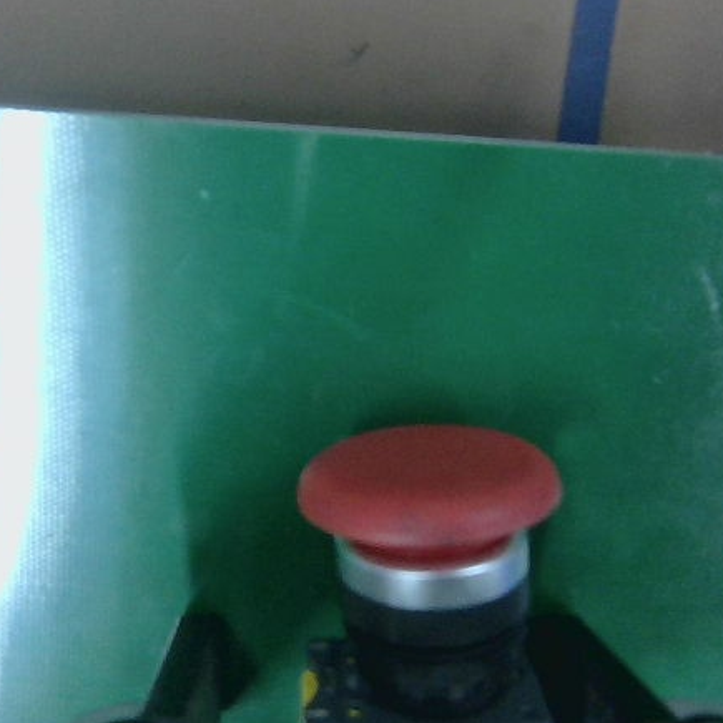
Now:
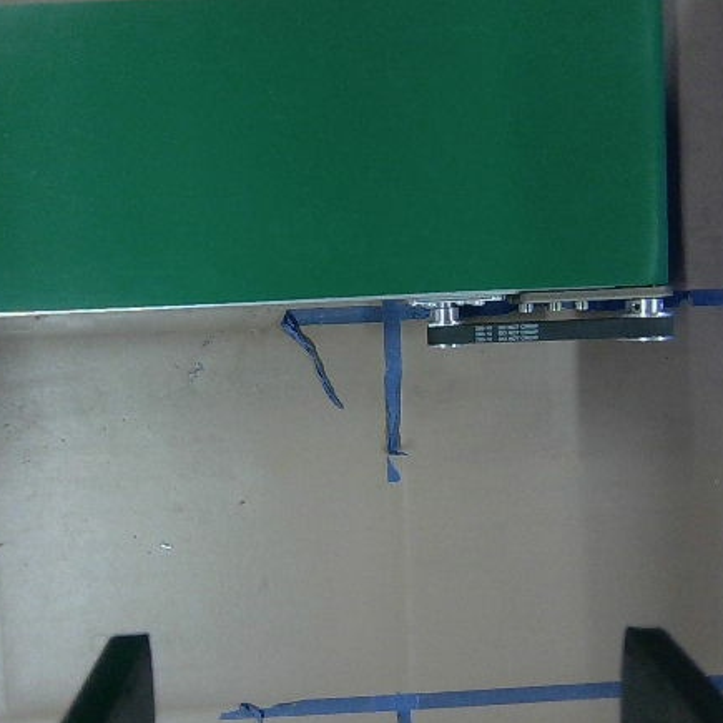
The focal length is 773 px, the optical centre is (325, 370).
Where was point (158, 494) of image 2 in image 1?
out of view
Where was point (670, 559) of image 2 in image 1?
out of view
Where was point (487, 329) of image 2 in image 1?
out of view
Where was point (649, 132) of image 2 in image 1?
out of view
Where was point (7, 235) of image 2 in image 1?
out of view
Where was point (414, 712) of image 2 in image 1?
out of view
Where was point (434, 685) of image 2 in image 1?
out of view
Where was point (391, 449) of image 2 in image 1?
out of view
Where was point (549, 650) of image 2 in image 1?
out of view
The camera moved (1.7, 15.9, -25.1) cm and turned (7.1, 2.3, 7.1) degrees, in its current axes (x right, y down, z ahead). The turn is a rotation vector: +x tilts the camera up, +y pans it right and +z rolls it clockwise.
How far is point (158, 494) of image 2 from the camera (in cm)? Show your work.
Match in image 1: out of view, so can't triangulate
Estimated depth ~ 46.8 cm
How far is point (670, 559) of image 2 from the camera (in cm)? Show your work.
Match in image 1: out of view, so can't triangulate
Estimated depth ~ 47.8 cm
